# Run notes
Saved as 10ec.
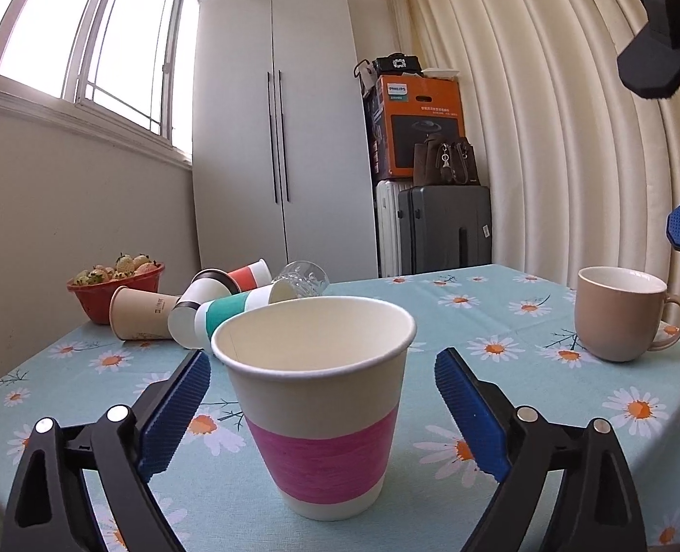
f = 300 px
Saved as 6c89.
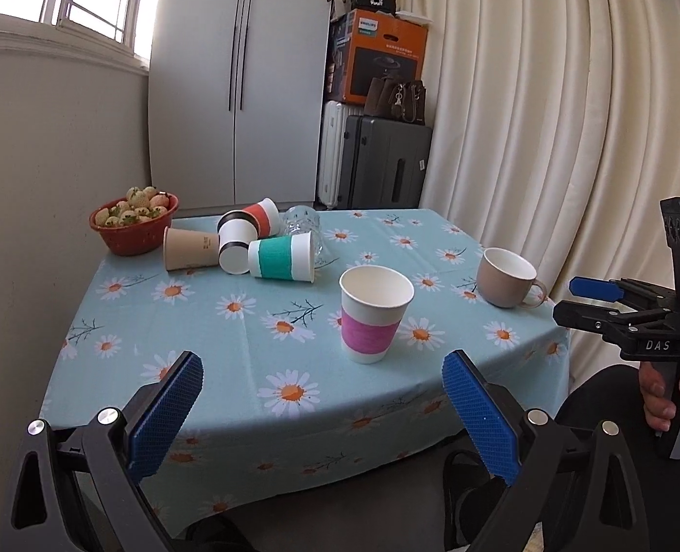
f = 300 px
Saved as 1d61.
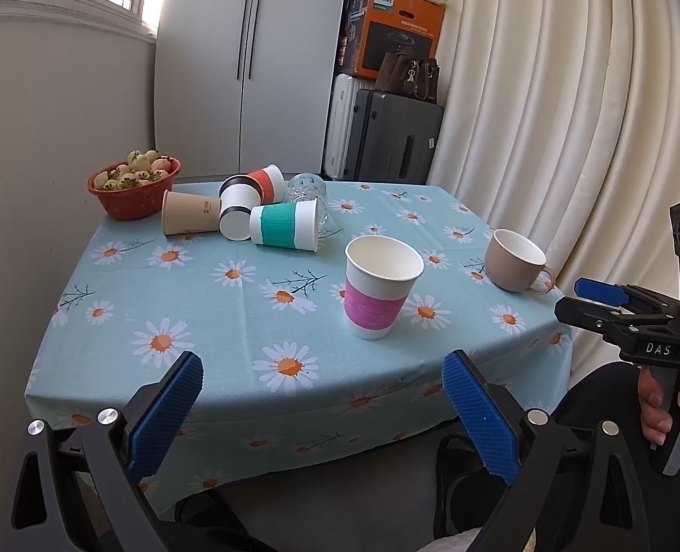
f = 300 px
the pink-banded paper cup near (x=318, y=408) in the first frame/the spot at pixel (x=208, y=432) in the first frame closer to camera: pink-banded paper cup near (x=318, y=408) in the first frame
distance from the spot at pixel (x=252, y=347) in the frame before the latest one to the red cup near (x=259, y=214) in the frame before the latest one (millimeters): 271
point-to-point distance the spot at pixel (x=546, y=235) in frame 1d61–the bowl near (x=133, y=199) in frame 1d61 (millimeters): 1149
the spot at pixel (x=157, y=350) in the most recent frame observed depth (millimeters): 255
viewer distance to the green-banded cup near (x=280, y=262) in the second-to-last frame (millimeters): 418
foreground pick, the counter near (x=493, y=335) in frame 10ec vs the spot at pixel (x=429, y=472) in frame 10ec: spot at pixel (x=429, y=472) in frame 10ec
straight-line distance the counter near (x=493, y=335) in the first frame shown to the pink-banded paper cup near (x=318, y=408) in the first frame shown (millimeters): 262
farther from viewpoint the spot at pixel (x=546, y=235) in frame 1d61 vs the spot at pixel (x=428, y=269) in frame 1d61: spot at pixel (x=546, y=235) in frame 1d61
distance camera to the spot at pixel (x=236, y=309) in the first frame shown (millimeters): 257
